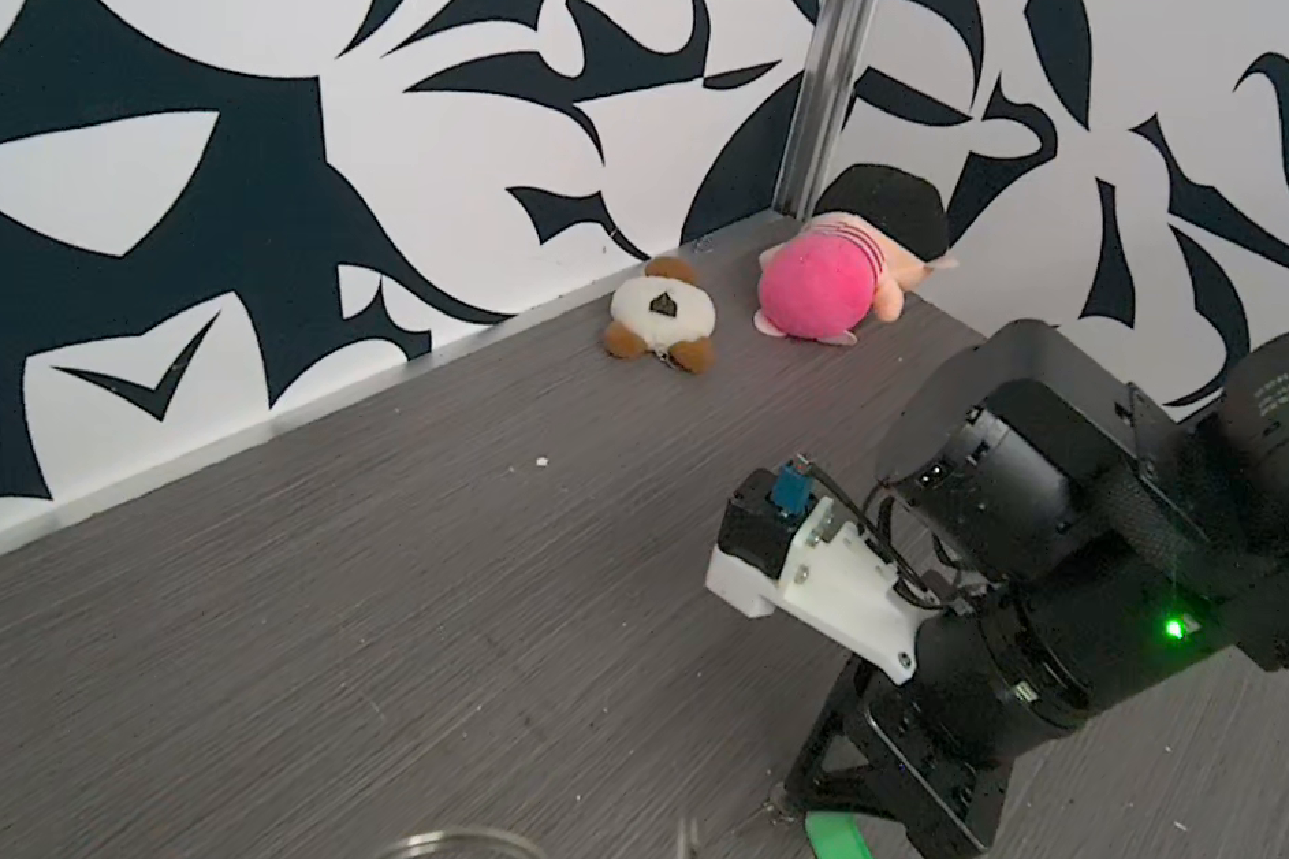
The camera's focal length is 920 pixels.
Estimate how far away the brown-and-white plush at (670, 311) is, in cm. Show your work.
Actual span ≈ 7.6 cm
Edge pixels: (611, 300), (714, 320)
Span in the image = √((714 - 611)² + (320 - 300)²) = 105 px
Distance from the camera = focal length × actual span / span in the image = 920 × 7.6 / 105 = 66.6 cm
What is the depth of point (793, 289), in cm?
69.8
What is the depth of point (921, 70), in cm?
79.9
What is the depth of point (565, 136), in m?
0.664
